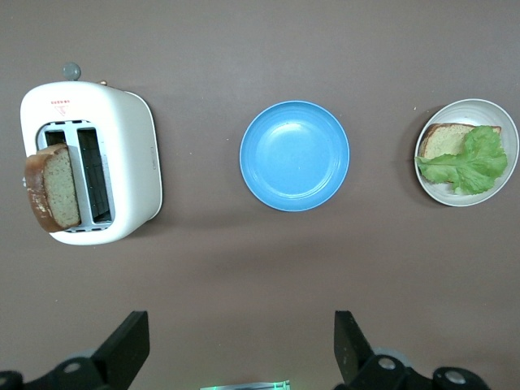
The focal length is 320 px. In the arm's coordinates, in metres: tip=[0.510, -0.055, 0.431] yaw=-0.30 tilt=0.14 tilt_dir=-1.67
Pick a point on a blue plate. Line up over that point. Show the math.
Blue plate: at (295, 152)
Spot straight below the gripper: (250, 181)
Gap right in the image ≈ 0.084 m
Gap up in the image ≈ 0.050 m
Image right, in the arm's axes = (cos(yaw), sin(yaw)) = (cos(-0.30), sin(-0.30)) = (0.955, -0.296)
Image up, in the arm's axes = (-sin(yaw), cos(yaw)) = (0.296, 0.955)
Move = gap right * image right + gap up * image up = 0.084 * (0.955, -0.296) + 0.050 * (0.296, 0.955) = (0.095, 0.023) m
Target = tip + move = (0.510, -0.055) + (0.095, 0.023) = (0.605, -0.032) m
Distance to move = sqrt(0.095^2 + 0.023^2) = 0.098 m
Lined up before the move (within 0.02 m)? 0.098 >= 0.02, so no
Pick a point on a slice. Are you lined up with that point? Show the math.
Slice: at (49, 180)
Spot straight below the gripper: (250, 181)
Gap right in the image ≈ -0.237 m
Gap up in the image ≈ 0.040 m
Image right, in the arm's axes = (cos(yaw), sin(yaw)) = (cos(-0.30), sin(-0.30)) = (0.955, -0.296)
Image up, in the arm's axes = (-sin(yaw), cos(yaw)) = (0.296, 0.955)
Move = gap right * image right + gap up * image up = -0.237 * (0.955, -0.296) + 0.040 * (0.296, 0.955) = (-0.214, 0.108) m
Target = tip + move = (0.510, -0.055) + (-0.214, 0.108) = (0.296, 0.053) m
Distance to move = sqrt((-0.214)^2 + 0.108^2) = 0.240 m
Lined up (within 0.02 m)? 0.240 >= 0.02, so no
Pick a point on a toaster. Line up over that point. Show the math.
Toaster: at (103, 122)
Spot straight below the gripper: (250, 181)
Gap right in the image ≈ -0.189 m
Gap up in the image ≈ 0.108 m
Image right, in the arm's axes = (cos(yaw), sin(yaw)) = (cos(-0.30), sin(-0.30)) = (0.955, -0.296)
Image up, in the arm's axes = (-sin(yaw), cos(yaw)) = (0.296, 0.955)
Move = gap right * image right + gap up * image up = -0.189 * (0.955, -0.296) + 0.108 * (0.296, 0.955) = (-0.149, 0.159) m
Target = tip + move = (0.510, -0.055) + (-0.149, 0.159) = (0.361, 0.104) m
Distance to move = sqrt((-0.149)^2 + 0.159^2) = 0.218 m
Lined up before the move (within 0.02 m)? 0.218 >= 0.02, so no
